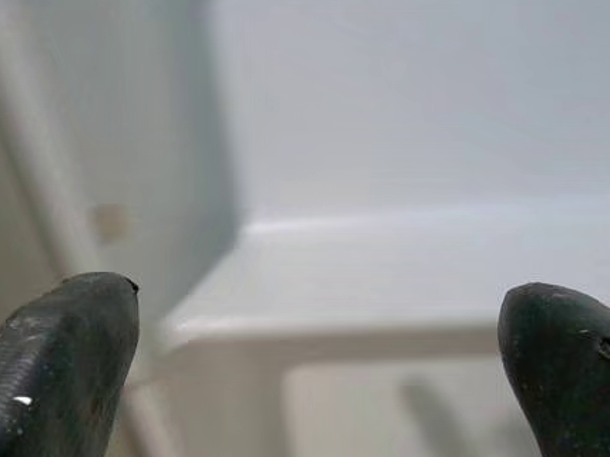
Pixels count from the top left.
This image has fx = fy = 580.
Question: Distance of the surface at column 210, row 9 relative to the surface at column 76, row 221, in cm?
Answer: About 10.6 cm apart.

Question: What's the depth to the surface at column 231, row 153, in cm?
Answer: Roughly 27.2 cm.

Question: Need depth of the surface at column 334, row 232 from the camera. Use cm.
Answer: It's roughly 28.4 cm from the lens.

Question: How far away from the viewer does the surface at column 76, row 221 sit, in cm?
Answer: Somewhere near 19.9 cm.

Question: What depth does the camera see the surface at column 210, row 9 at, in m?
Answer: The camera is 0.243 m from the surface at column 210, row 9.

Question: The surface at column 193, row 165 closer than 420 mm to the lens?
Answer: yes

